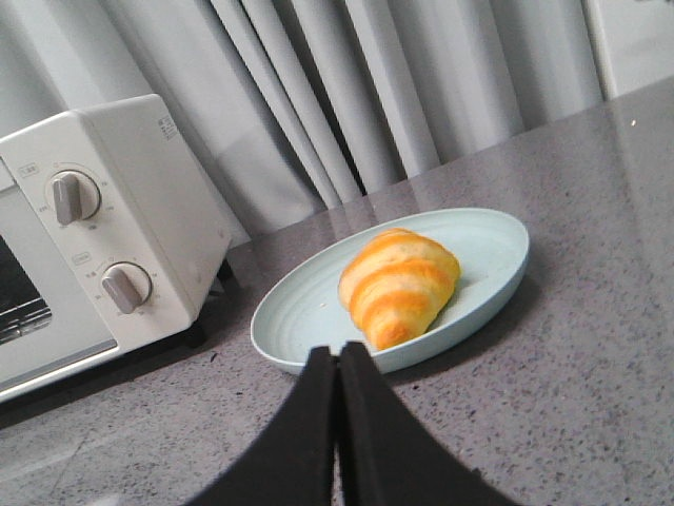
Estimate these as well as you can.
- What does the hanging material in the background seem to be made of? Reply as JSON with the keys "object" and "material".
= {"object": "curtain", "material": "fabric"}
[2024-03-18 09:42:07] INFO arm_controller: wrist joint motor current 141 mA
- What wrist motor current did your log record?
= The log recorded a wrist motor current of 141 mA.
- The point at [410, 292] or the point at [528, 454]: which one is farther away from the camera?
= point at [410, 292]
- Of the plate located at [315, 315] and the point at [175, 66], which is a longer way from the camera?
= point at [175, 66]
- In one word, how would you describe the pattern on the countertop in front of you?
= Speckled
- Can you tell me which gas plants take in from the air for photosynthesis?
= Carbon dioxide
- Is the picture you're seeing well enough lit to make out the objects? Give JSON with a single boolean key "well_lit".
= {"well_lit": true}
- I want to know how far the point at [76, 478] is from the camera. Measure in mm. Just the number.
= 325
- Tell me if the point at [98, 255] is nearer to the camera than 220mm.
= No.
